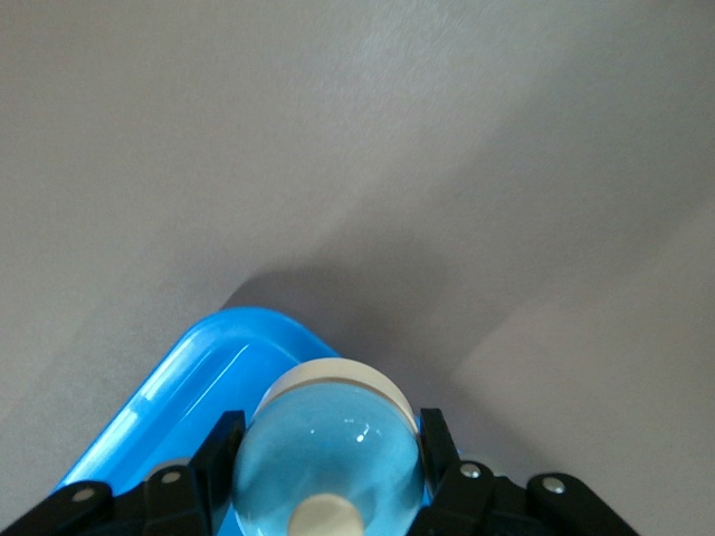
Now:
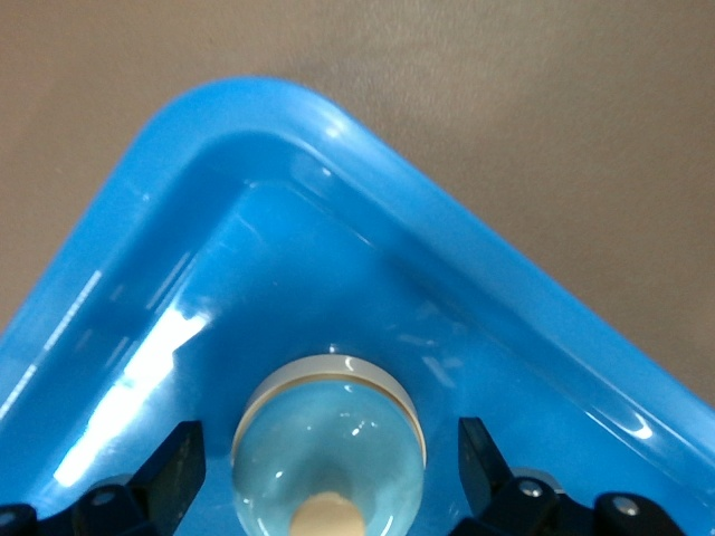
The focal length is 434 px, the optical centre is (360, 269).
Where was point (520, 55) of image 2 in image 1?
[426, 270]
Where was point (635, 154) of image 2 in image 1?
[502, 334]
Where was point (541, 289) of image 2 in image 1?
hidden
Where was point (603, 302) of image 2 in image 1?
[479, 426]
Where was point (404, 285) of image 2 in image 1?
hidden
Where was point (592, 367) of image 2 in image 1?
hidden
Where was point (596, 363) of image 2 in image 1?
hidden
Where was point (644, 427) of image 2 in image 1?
hidden
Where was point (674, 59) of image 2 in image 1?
[528, 277]
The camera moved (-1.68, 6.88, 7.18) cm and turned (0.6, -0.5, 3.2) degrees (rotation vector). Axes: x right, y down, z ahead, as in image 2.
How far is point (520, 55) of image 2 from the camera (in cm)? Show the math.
Same point in image 1: (426, 270)
Lens distortion: small
With the camera's turn undone = (426, 270) rotated by (-0.6, 0.5, -3.2) degrees = (430, 271)
Shift in y = 271 − 55 = 216 px
Pixels from centre = 271 − 269 = 2 px
Depth = (focal length × move down − pixels from centre × move ahead) ÷ shift = (434 × 6.88 − 2 × 7.18) ÷ 216 = (2985.92 − 14.36) ÷ 216 = 2971.56 ÷ 216 = 13.8 cm
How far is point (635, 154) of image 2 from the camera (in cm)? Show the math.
Same point in image 1: (502, 334)
Lens distortion: small
With the camera's turn undone = (502, 334) rotated by (-0.6, 0.5, -3.2) degrees = (510, 331)
Shift in y = 331 − 154 = 177 px
Pixels from centre = 331 − 269 = 62 px
Depth = (focal length × move down − pixels from centre × move ahead) ÷ shift = (434 × 6.88 − 62 × 7.18) ÷ 177 = (2985.92 − 445.16) ÷ 177 = 2540.76 ÷ 177 = 14.4 cm
